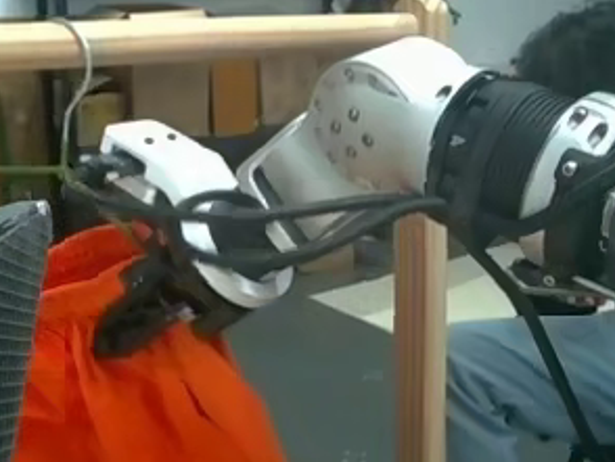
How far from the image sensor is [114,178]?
39.4 cm

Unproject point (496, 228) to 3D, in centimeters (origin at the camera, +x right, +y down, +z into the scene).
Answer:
(7.1, -0.1, 31.5)

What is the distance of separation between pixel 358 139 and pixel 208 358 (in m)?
0.151

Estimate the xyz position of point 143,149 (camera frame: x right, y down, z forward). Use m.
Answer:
(-0.079, -0.040, 0.392)

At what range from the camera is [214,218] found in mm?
367

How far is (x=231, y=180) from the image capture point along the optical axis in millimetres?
395

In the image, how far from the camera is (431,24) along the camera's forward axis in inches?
17.90

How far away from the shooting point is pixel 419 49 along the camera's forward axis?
14.04 inches

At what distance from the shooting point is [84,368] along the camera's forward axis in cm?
42.7

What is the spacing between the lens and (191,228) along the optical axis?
1.223 ft

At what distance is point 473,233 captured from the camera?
1.063 feet

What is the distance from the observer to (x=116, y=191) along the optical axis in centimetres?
39.4

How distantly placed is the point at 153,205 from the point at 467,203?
0.478ft

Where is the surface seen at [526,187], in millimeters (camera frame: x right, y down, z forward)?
(79, -17, 305)

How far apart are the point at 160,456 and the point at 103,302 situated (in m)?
0.085
